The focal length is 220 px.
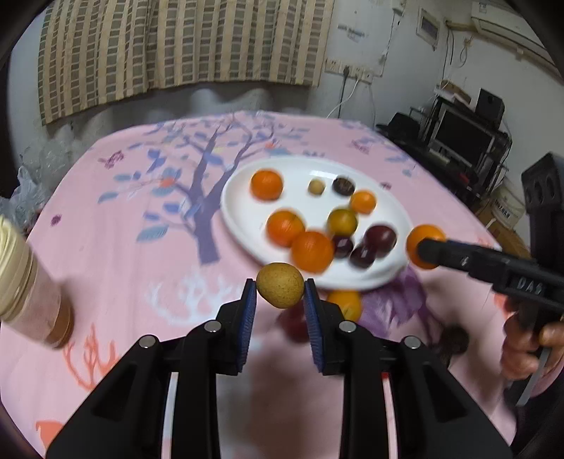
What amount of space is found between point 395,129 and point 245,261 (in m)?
1.287

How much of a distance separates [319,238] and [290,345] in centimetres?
10.2

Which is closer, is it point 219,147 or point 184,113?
point 219,147

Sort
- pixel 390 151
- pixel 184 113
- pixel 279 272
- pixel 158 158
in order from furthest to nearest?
pixel 184 113, pixel 390 151, pixel 158 158, pixel 279 272

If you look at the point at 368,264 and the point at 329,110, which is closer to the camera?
the point at 368,264

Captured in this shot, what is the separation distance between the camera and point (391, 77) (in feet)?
3.246

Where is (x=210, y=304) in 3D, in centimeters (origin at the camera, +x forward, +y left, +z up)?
(18.6, 6.3, -6.7)

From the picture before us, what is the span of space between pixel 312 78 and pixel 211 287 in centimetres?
101.1

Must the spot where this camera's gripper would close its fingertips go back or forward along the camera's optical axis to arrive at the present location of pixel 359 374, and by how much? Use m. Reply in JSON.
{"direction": "back", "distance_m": 0.076}

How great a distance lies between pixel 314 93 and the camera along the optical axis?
990 mm

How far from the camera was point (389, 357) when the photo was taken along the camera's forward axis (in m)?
0.061

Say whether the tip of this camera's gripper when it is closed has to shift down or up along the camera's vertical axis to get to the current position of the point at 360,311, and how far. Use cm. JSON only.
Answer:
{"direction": "down", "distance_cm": 3.4}

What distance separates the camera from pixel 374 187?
1.087 ft

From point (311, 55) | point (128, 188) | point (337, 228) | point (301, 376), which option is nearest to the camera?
point (301, 376)

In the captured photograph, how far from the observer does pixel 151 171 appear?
32.8 centimetres

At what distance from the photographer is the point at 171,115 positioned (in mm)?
836

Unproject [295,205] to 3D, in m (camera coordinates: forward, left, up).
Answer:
(0.301, -0.023, 0.038)

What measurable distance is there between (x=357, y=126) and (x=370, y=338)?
760mm

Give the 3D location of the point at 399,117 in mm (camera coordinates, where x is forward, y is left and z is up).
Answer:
(1018, -719, 687)

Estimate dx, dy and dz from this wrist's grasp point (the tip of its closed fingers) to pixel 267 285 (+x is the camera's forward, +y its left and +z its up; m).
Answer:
(-0.005, 0.007, 0.004)

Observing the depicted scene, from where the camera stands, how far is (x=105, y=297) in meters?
0.163

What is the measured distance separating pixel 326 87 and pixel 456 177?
83.5 centimetres

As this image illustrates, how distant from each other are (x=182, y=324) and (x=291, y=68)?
3.420ft

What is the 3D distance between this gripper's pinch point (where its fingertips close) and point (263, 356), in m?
0.075

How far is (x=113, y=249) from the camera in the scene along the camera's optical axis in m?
0.206

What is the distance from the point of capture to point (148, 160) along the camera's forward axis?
1.152 ft

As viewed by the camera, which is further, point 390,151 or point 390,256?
point 390,151
